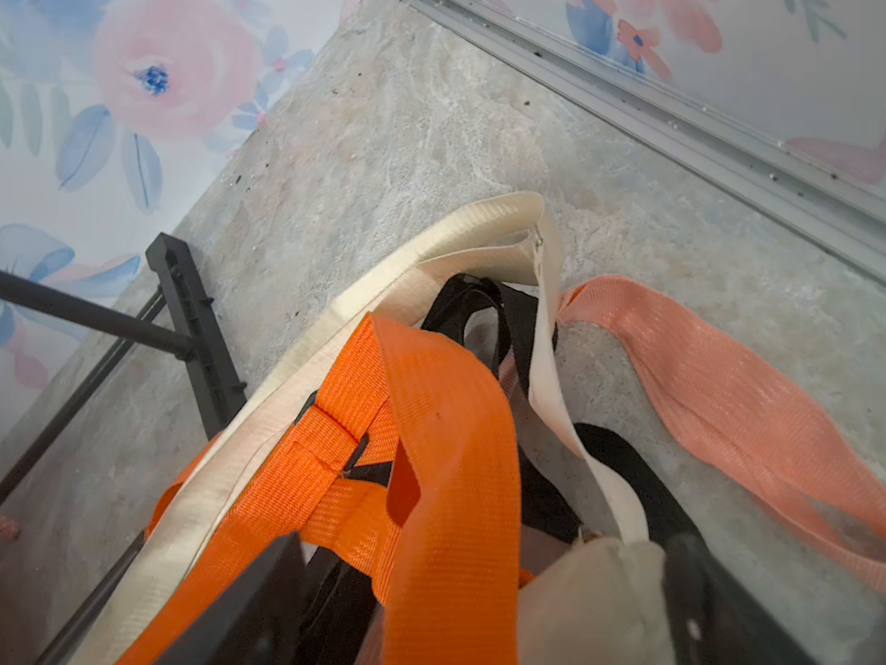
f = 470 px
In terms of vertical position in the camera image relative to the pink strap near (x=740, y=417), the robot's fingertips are further down.
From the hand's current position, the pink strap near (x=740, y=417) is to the right.
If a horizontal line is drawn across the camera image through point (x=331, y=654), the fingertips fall above it.
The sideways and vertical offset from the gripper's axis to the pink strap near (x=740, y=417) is 10.6 centimetres to the right and 4.8 centimetres down.
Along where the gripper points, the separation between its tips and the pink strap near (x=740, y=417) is 9.9 centimetres.
